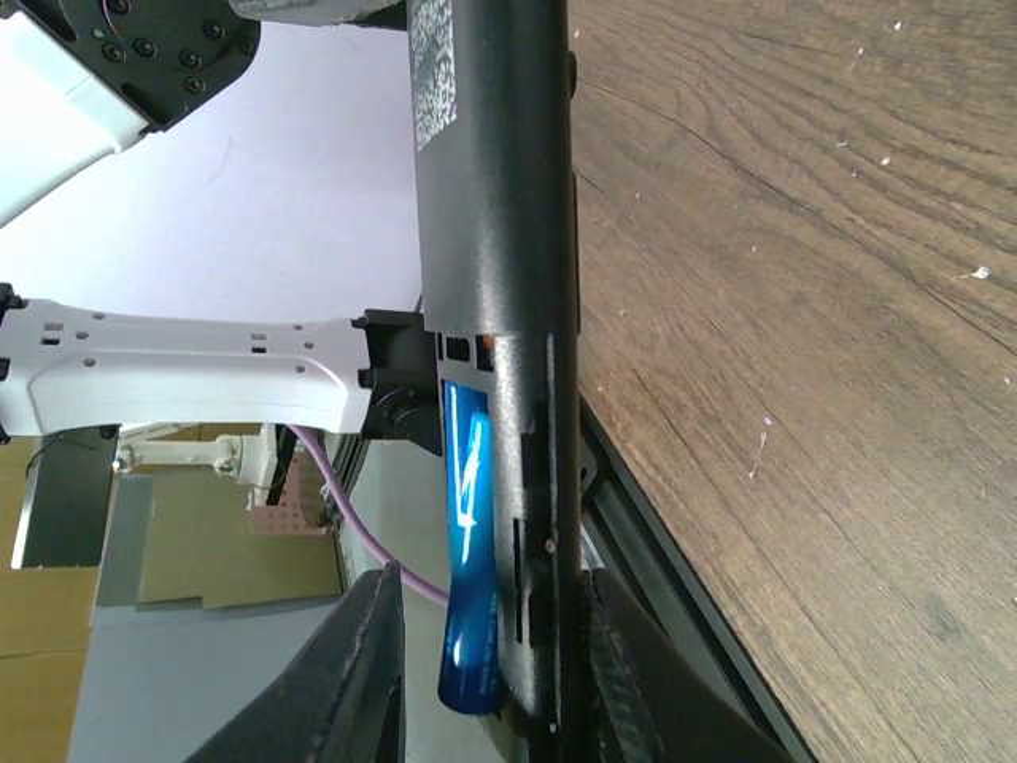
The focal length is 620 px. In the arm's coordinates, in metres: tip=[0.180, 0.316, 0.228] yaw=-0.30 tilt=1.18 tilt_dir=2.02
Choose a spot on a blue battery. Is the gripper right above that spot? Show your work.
Blue battery: pixel (467, 679)
Going straight down, the gripper lands at: (515, 605)
Gap right in the picture ≈ 0.000 m
Gap up in the picture ≈ -0.009 m
Picture right, in the arm's axes = (cos(yaw), sin(yaw)) = (cos(-0.30), sin(-0.30)) = (0.955, -0.296)
Picture up, in the arm's axes = (-sin(yaw), cos(yaw)) = (0.296, 0.955)
Move = gap right · picture right + gap up · picture up = 0.000 · (0.955, -0.296) + (-0.009) · (0.296, 0.955) = (-0.003, -0.009) m
Goal = tip + move = (0.180, 0.316) + (-0.003, -0.009) = (0.177, 0.307) m
Distance to move = √((-0.003)² + (-0.009)²) = 0.009 m
Lined up (within 0.02 m)? 0.009 < 0.02, so yes
